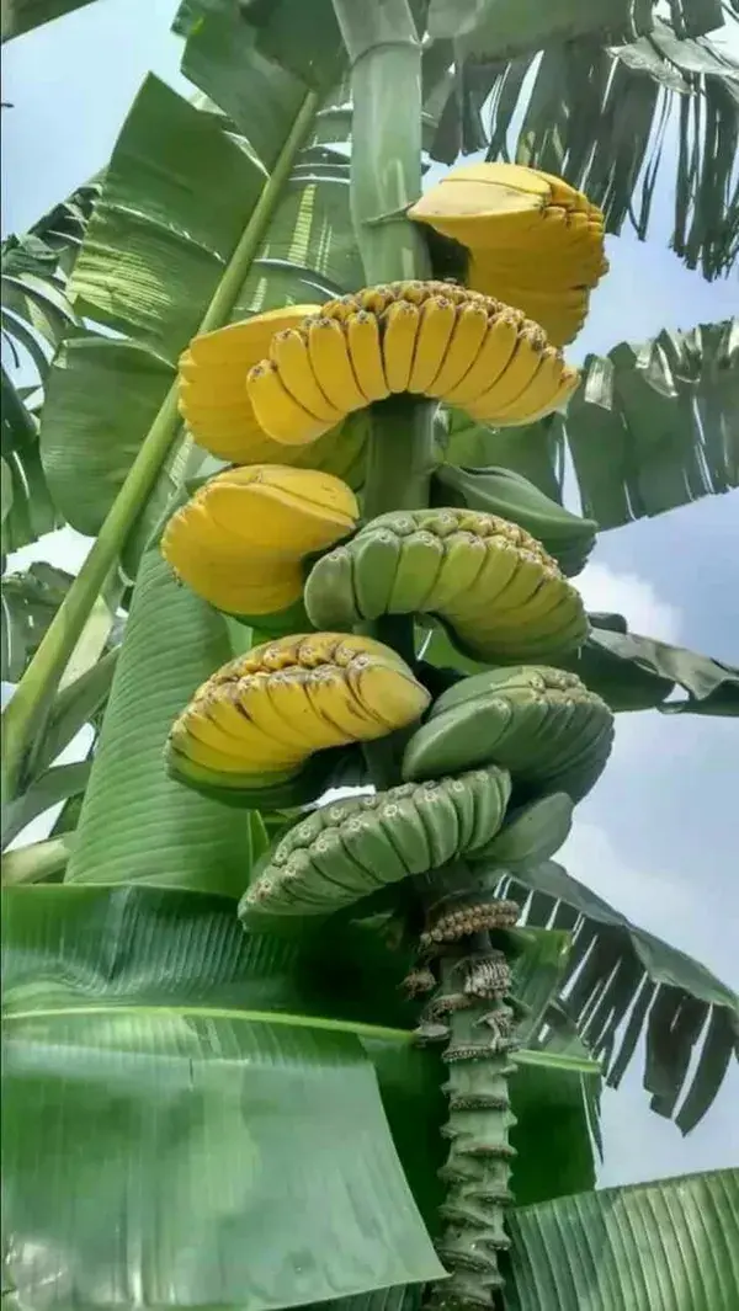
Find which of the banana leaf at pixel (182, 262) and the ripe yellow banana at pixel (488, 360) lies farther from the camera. banana leaf
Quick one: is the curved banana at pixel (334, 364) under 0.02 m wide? No.
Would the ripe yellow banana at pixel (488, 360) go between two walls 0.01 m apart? No.
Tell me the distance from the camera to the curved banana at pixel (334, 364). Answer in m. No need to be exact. 1.8
